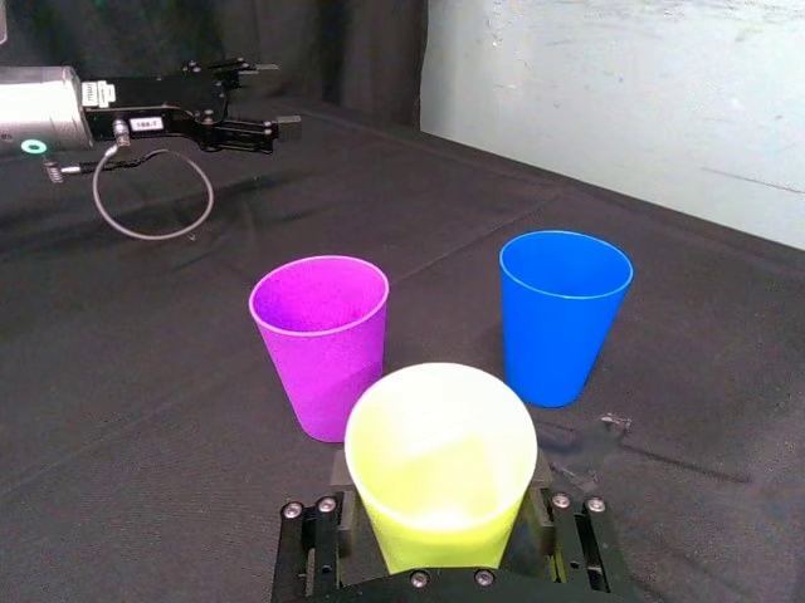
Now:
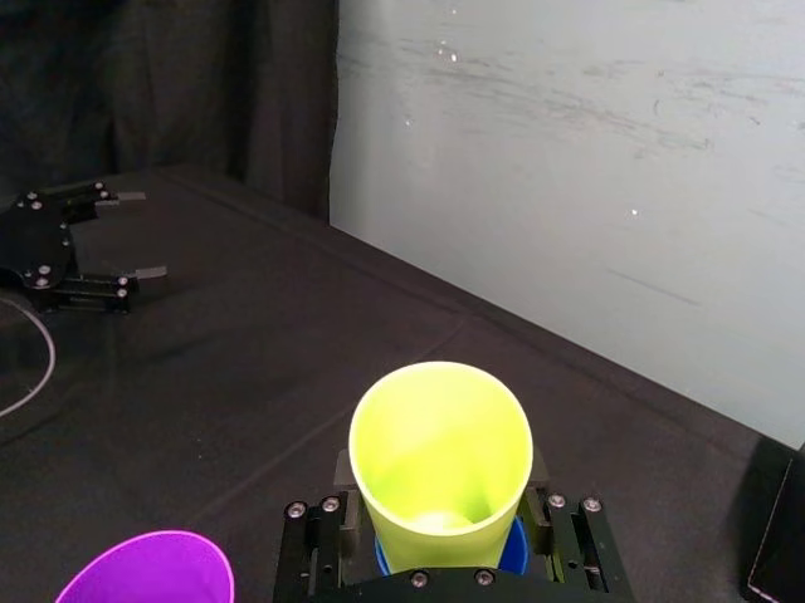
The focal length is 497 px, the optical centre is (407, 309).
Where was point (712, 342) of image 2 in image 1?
out of view
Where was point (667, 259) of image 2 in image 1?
[769, 148]
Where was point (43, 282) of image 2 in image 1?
[209, 119]
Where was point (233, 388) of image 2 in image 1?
[352, 237]
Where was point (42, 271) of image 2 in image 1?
[207, 113]
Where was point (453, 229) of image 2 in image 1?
[539, 147]
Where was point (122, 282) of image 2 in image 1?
[267, 124]
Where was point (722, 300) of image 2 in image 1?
out of view
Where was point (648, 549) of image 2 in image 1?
[745, 345]
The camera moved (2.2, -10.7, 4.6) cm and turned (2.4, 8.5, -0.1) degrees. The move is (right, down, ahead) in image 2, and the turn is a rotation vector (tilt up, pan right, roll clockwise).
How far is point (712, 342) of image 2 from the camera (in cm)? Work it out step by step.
Same point in image 1: out of view, so can't triangulate
Depth by eye ≈ 62.5 cm
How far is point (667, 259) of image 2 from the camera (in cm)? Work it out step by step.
Same point in image 1: (769, 148)
Lens distortion: small
With the camera's turn undone = (769, 148) rotated by (-2.4, -8.5, 0.1) degrees = (663, 184)
Disparity in y = 184 − 259 = -75 px
Pixels from centre = 184 − 309 = -125 px
Depth = (focal length × move down − pixels from centre × move ahead) / disparity = (497 × (-10.7) − (-125) × 4.6) / (-75) = (-5317.9 − (-575)) / (-75) = -4742.9 / (-75) = 63.2 cm
